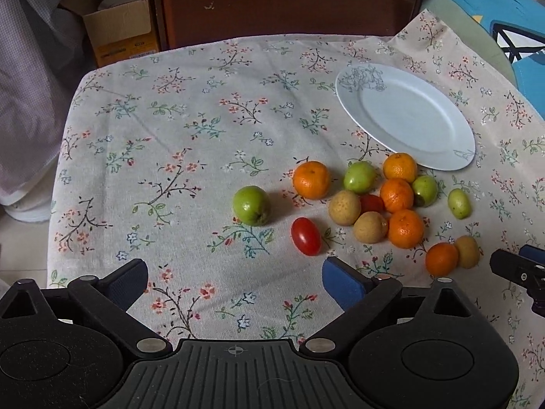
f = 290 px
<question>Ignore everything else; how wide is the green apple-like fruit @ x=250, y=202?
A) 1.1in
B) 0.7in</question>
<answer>A</answer>
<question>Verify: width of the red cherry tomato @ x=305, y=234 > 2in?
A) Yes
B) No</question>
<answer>B</answer>
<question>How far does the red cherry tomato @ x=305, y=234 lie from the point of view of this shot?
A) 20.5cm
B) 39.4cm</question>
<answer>A</answer>
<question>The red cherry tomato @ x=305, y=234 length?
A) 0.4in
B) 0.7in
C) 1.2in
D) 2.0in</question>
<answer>C</answer>
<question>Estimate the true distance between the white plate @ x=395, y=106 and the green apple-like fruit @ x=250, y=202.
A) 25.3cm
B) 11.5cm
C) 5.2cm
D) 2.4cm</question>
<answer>A</answer>
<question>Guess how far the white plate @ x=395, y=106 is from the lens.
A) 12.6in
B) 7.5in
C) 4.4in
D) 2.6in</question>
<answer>A</answer>
